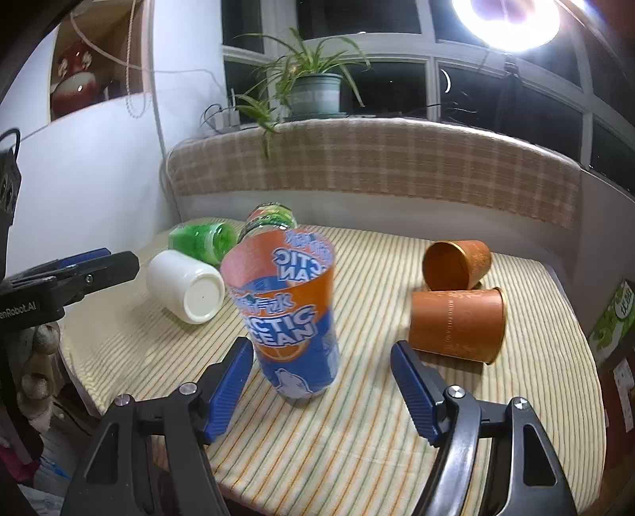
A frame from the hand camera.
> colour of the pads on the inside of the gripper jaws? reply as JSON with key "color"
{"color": "blue"}
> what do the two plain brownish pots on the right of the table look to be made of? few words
terracotta or similar clay
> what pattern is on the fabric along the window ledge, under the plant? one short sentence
The fabric has a checked pattern.
> The striped tablecloth seen at 357,437 and the orange-and-blue cup seen at 292,318: which is further from the camera?
The striped tablecloth
